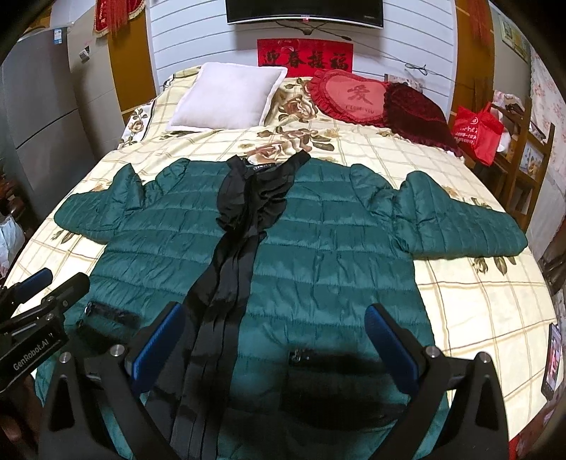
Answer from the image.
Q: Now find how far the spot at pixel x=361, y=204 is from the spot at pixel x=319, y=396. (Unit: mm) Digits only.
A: 269
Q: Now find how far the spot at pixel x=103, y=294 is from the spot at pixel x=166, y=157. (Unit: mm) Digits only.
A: 467
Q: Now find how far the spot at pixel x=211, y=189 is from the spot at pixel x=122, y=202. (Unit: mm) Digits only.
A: 179
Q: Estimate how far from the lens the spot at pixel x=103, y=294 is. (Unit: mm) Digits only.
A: 212
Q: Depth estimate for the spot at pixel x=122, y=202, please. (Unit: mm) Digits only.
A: 332
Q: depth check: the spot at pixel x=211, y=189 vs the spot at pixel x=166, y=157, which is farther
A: spot at pixel x=166, y=157
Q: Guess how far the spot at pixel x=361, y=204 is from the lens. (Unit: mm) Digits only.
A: 311
